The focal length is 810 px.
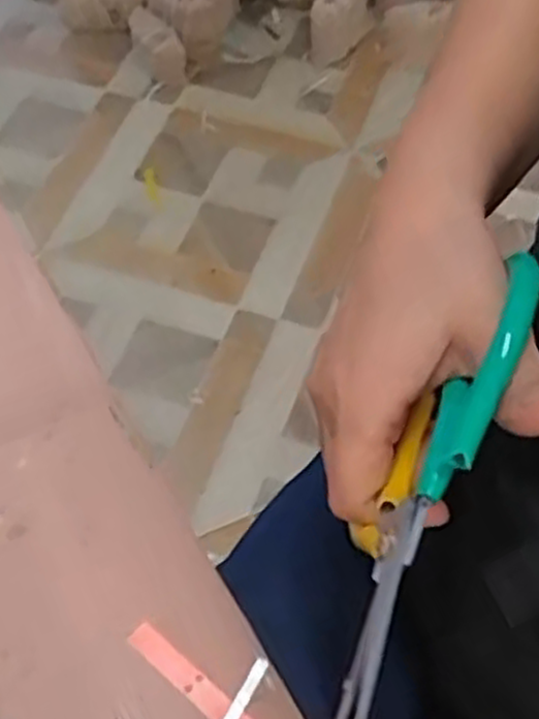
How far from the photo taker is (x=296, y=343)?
1.319 metres

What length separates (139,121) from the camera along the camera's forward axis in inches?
66.29

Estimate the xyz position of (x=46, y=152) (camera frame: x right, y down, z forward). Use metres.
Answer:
(-0.425, -0.378, 1.625)

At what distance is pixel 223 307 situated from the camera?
1377 millimetres

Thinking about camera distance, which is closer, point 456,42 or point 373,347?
point 373,347

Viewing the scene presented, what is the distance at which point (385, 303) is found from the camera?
30.0 cm

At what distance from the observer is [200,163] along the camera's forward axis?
1.594m

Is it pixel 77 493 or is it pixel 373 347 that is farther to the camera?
pixel 77 493

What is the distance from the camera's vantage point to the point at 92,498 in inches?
13.01

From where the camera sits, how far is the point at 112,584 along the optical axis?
0.308 m

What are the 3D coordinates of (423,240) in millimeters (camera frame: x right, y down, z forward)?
(54, -40, 305)

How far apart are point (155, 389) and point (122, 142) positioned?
60.6 cm

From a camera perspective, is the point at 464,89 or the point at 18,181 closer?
the point at 464,89

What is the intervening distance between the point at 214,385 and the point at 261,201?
41.9cm

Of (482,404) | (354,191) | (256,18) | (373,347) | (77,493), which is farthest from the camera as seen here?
(256,18)

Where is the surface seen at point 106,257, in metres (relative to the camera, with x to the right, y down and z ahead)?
(-0.280, -0.164, 1.432)

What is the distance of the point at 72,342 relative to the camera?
403 millimetres

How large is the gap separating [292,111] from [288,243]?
1.184 feet

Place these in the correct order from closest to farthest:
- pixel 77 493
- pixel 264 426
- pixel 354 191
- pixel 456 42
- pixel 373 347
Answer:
pixel 373 347
pixel 77 493
pixel 456 42
pixel 264 426
pixel 354 191

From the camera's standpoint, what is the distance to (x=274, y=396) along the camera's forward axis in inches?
48.93

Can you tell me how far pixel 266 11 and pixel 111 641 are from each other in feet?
5.565

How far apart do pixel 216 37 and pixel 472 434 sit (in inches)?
65.00

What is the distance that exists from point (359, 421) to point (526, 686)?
0.495 ft
